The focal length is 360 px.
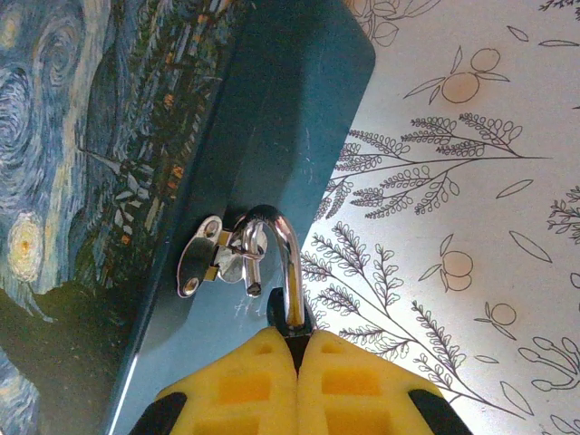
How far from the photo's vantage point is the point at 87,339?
9.0 cm

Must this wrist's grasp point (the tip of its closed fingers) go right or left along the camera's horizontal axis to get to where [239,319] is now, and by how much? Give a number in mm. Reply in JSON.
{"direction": "left", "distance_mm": 17}

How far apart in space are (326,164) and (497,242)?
0.209ft

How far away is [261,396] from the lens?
2.79 inches

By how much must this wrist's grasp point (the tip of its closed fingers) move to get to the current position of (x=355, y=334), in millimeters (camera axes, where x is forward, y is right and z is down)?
(42, 23, 10)

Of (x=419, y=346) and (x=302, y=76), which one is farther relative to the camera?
(x=419, y=346)

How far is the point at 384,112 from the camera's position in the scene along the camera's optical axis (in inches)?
5.24

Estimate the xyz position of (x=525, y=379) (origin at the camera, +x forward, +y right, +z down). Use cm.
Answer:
(10.9, 7.2, 5.0)

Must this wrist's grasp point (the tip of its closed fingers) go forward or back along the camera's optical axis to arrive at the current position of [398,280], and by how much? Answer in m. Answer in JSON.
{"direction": "forward", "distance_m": 0.035}

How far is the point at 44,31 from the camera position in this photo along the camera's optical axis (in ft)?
0.353

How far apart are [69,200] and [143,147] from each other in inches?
1.39

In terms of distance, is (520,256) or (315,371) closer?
(315,371)

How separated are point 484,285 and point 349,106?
77 mm

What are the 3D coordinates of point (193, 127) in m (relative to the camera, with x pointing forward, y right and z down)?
(0.070, -0.020, -0.018)

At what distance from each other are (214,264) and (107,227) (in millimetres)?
28

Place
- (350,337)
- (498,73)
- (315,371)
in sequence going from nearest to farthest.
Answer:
(315,371)
(498,73)
(350,337)

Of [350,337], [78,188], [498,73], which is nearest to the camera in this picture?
[78,188]

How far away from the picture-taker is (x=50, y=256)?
103mm

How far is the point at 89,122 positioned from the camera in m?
0.089

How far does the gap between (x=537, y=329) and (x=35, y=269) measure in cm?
15.5

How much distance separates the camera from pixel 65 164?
0.095 metres

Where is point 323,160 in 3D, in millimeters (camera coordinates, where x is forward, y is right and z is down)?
(129, 11, -20)

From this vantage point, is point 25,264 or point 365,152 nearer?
point 25,264

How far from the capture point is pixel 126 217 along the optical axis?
8.3 centimetres

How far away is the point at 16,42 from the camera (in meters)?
0.118

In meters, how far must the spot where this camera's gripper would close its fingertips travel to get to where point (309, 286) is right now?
0.053

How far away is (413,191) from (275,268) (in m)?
0.056
